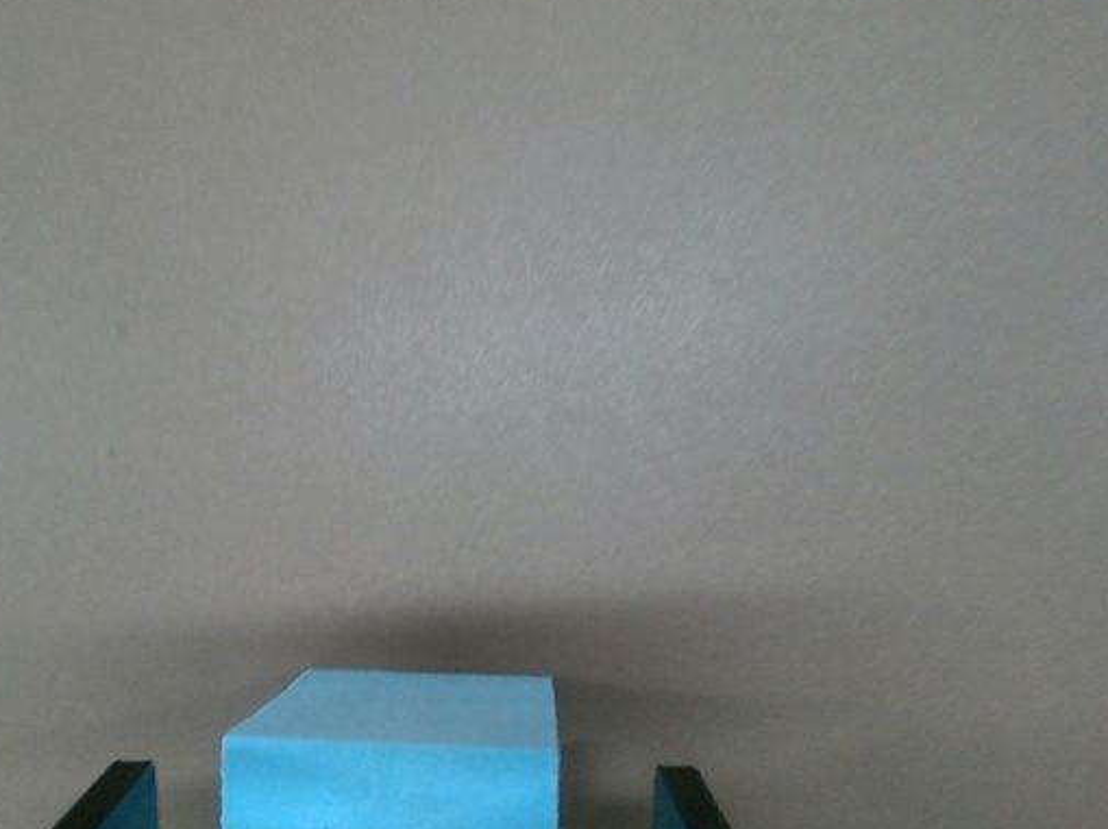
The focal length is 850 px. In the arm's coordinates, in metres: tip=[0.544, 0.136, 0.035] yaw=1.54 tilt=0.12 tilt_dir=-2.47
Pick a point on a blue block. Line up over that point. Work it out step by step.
Blue block: pixel (390, 797)
Going straight down, the gripper lands at: (408, 783)
Offset right in the picture: about 0.001 m
Offset up in the picture: about 0.007 m
Picture right, in the arm's axes = (cos(yaw), sin(yaw)) = (cos(1.54), sin(1.54)) = (0.031, 1.000)
Picture up, in the arm's axes = (-sin(yaw), cos(yaw)) = (-1.000, 0.031)
Move = offset right * picture right + offset up * picture up = 0.001 * (0.031, 1.000) + 0.007 * (-1.000, 0.031) = (-0.007, 0.001) m
Goal = tip + move = (0.544, 0.136) + (-0.007, 0.001) = (0.537, 0.137) m
Length of the move = sqrt((-0.007)^2 + 0.001^2) = 0.007 m
Lined up to begin with (within 0.02 m)? 0.007 < 0.02, so yes
